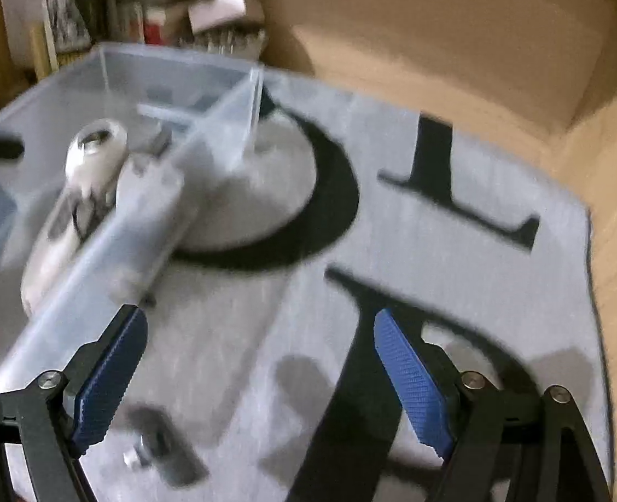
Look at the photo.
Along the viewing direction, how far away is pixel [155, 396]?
Close to 0.149 metres.

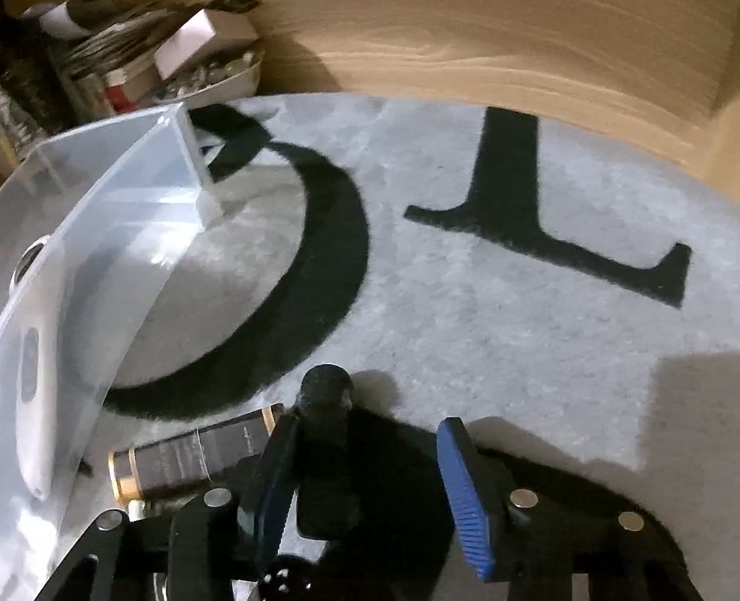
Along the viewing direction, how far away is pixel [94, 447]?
Close to 0.129 metres.

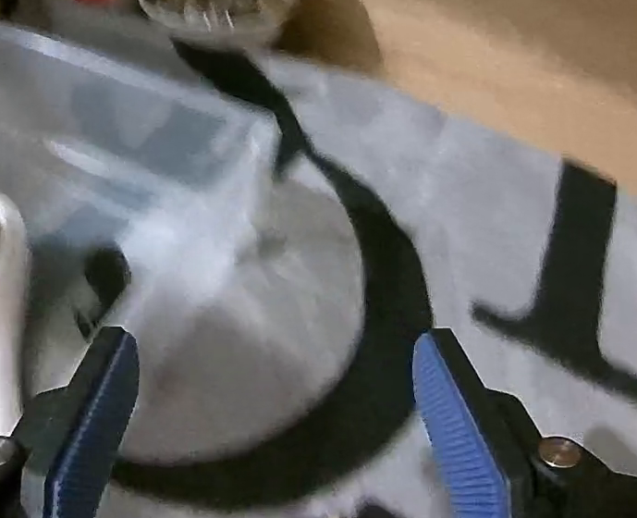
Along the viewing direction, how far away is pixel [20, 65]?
Close to 0.236 metres.

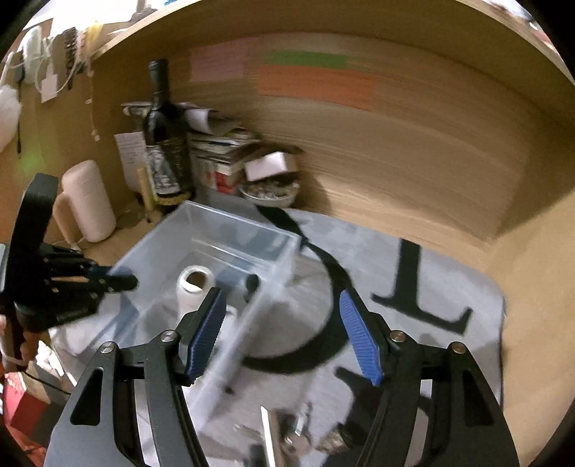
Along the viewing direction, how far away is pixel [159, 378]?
Close to 0.051 metres.

